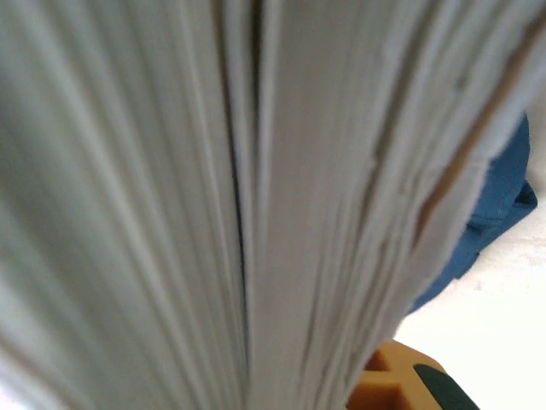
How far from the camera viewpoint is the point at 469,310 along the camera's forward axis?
247 mm

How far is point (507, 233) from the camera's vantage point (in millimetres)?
223

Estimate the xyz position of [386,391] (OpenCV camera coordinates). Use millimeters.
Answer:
(19, 31, 55)

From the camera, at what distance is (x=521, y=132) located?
20.8cm

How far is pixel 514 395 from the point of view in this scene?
0.742ft

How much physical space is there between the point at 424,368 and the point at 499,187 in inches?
7.51

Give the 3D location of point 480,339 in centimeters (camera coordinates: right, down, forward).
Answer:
(15.1, 9.9, 24.2)

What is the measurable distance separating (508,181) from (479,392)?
159mm

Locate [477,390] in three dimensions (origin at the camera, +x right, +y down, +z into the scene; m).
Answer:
(0.151, 0.139, 0.246)

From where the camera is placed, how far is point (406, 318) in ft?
0.97

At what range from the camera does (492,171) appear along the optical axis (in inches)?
8.27

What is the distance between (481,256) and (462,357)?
0.08m

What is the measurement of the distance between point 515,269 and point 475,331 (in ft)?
0.19

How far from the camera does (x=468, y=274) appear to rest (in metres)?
0.25

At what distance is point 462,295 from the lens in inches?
9.88

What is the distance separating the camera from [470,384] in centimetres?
25.0
